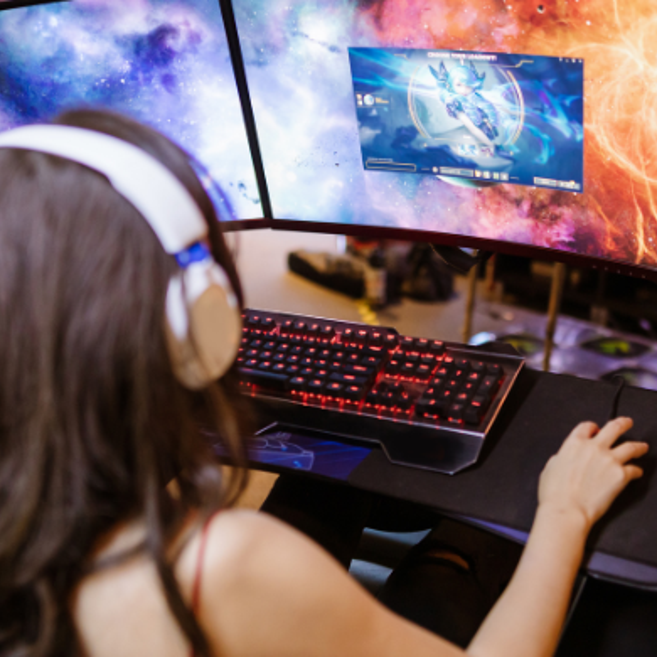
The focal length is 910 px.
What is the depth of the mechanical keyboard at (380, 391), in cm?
102.9
